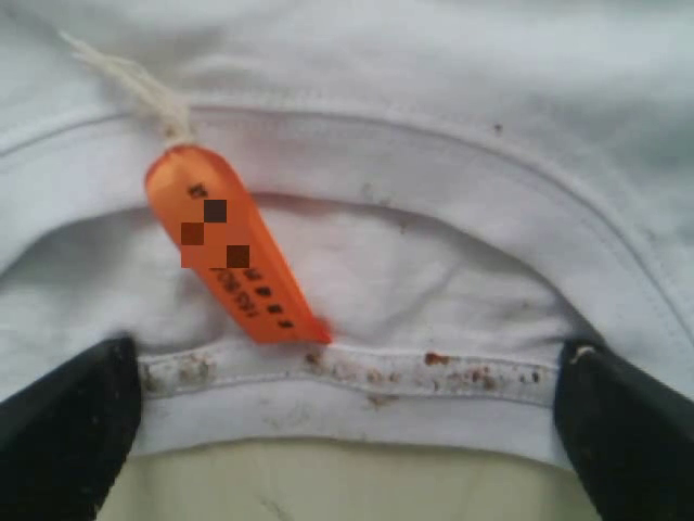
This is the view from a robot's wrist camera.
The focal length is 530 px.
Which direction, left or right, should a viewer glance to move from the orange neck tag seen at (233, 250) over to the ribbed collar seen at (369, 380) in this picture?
right
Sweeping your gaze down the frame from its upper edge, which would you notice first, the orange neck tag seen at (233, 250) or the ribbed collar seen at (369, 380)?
the orange neck tag
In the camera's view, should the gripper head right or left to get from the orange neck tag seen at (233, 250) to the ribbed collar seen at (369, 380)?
right
